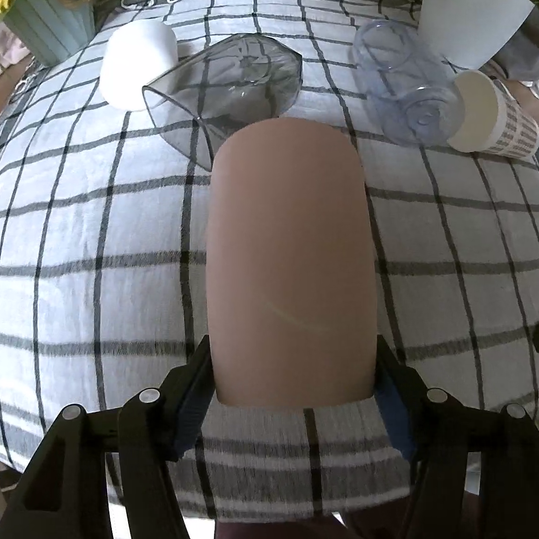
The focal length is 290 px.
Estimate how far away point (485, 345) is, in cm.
15.6
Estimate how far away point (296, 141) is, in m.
0.091
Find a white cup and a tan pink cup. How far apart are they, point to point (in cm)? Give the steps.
White cup: at (138, 63), depth: about 14.0 cm
Tan pink cup: at (291, 259), depth: about 8.4 cm
Offset in the image plane: about 17.7 cm
Depth offset = 14.0 - 8.4 = 5.6 cm
Total distance = sqrt(offset in the image plane^2 + depth offset^2) = sqrt(17.7^2 + 5.6^2) = 18.6 cm
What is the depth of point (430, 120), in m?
0.164
